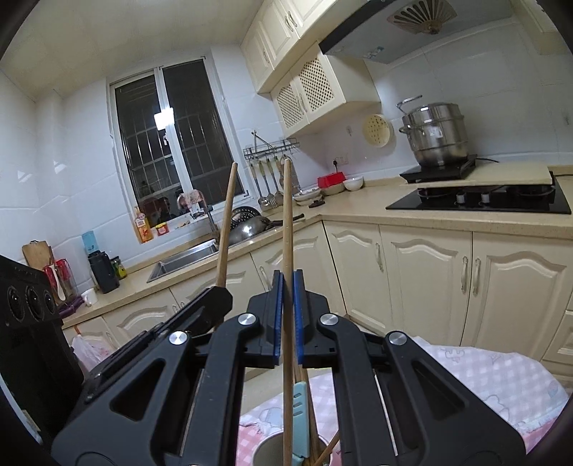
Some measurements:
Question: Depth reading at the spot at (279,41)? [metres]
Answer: 1.04

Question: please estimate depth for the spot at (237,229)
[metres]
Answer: 1.20

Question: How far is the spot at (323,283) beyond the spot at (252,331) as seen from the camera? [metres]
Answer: 1.15

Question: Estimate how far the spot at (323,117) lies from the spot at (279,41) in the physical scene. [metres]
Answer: 0.59

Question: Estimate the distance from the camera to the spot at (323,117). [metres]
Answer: 1.26

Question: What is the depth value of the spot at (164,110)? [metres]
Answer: 1.35

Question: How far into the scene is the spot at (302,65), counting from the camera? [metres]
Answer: 1.14

